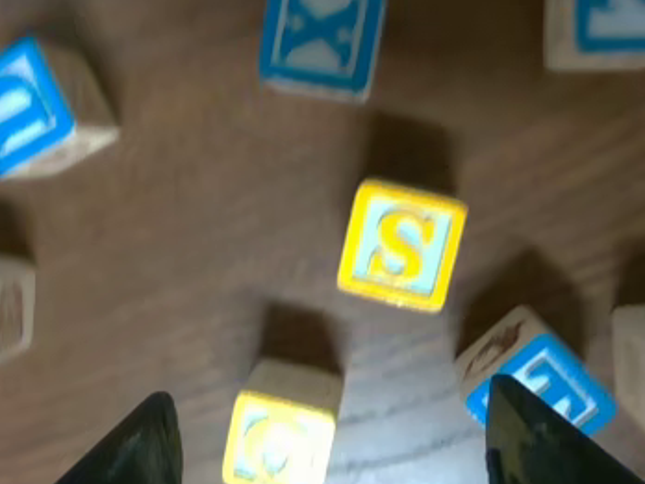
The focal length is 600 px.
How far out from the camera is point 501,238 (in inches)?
7.44

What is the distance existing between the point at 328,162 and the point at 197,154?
44 millimetres

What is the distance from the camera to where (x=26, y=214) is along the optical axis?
208mm

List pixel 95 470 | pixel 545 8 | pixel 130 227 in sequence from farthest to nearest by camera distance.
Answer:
pixel 130 227
pixel 545 8
pixel 95 470

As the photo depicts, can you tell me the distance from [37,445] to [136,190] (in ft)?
0.336

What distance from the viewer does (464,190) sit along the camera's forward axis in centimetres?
18.8

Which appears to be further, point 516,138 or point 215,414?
point 215,414

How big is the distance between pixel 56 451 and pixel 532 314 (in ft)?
0.568

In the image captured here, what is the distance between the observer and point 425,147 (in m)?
0.188

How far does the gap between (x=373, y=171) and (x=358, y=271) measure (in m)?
0.040

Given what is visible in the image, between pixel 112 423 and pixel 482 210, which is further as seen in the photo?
pixel 112 423

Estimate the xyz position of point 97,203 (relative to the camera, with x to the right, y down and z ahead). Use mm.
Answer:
(-77, -13, 204)

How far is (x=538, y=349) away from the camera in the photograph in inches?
6.38

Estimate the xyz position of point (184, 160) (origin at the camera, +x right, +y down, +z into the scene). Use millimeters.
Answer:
(-46, -27, 198)

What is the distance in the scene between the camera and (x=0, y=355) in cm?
19.5

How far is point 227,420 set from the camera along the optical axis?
0.687 ft

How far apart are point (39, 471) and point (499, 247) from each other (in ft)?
0.599

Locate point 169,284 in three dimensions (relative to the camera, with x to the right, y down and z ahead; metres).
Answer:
(-0.052, 0.014, 0.205)

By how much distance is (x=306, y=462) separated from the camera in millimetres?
176

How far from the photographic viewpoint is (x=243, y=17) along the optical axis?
189 millimetres

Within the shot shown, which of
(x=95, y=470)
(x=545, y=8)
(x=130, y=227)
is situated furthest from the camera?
(x=130, y=227)

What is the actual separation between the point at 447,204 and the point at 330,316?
61mm
